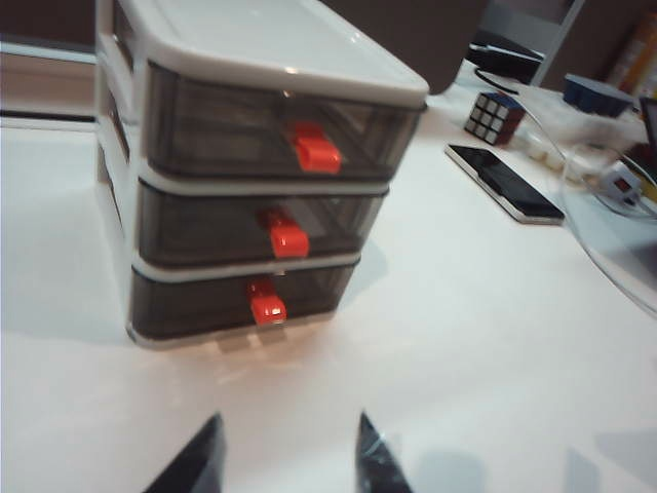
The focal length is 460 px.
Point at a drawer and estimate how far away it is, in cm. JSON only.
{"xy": [169, 310], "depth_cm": 24.5}
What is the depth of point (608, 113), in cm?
71.2
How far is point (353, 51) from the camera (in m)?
0.247
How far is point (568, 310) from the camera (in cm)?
41.6
